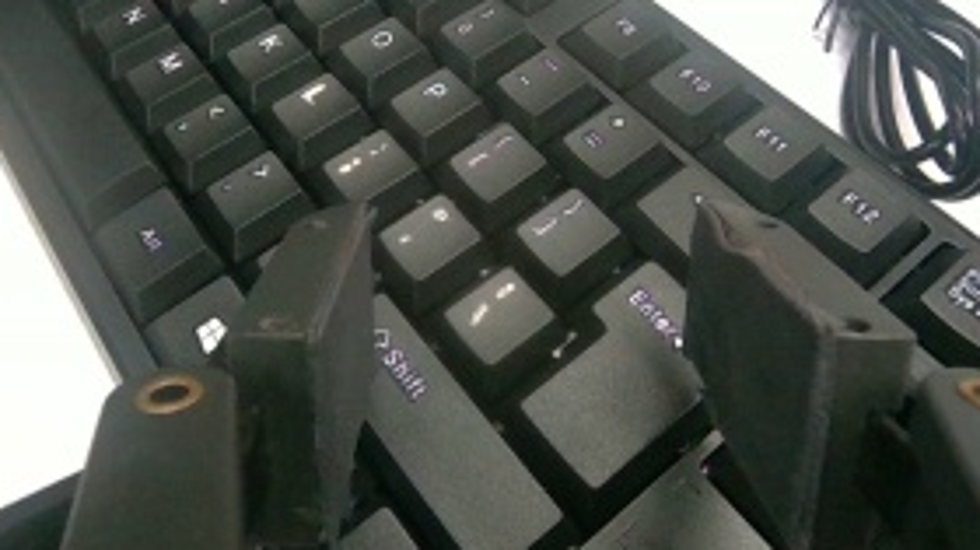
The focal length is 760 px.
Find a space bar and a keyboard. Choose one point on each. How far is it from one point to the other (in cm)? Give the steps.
Space bar: at (96, 159), depth ≈ 14.7 cm
Keyboard: at (267, 22), depth ≈ 16.3 cm
Gap in the image plane ≈ 4.2 cm
Depth gap = 16.3 − 14.7 = 1.6 cm
Total distance = √(gap in the image plane² + depth gap²) = √(4.2² + 1.6²) = 4.5 cm
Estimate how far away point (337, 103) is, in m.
0.148
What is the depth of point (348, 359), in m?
0.083
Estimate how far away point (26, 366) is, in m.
0.143
